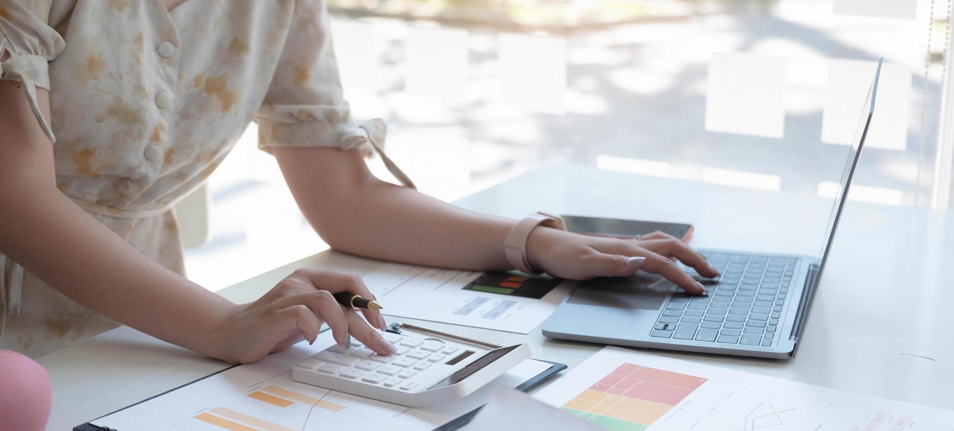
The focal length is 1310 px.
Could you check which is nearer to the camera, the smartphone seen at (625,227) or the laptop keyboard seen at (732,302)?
the laptop keyboard

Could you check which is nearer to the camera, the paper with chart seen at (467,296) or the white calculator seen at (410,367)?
the white calculator

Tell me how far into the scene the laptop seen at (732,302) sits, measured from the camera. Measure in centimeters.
around 117.8 cm

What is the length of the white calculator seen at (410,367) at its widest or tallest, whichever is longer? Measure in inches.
around 7.2 in

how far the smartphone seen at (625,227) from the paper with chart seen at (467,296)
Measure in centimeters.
around 27.9 cm

